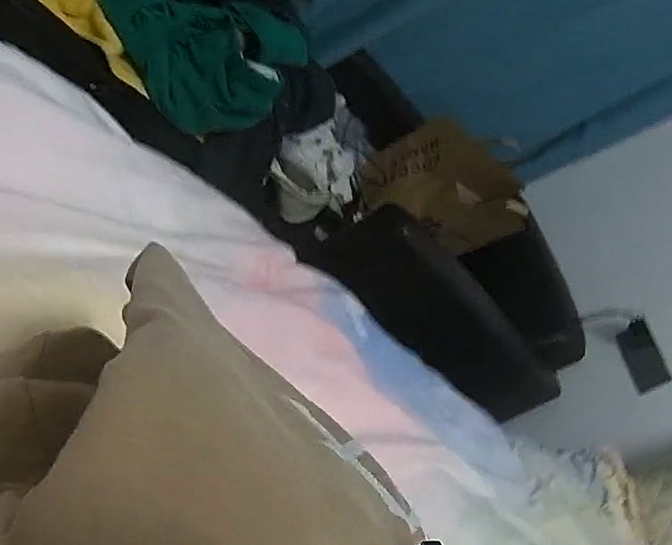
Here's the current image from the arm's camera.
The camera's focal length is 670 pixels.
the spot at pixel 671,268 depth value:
1.61 m
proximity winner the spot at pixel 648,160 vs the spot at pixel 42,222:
the spot at pixel 42,222
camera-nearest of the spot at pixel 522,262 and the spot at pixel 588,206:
the spot at pixel 522,262
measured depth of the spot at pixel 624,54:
1.64 m
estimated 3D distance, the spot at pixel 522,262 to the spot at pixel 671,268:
0.44 m
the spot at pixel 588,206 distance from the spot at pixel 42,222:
1.80 m
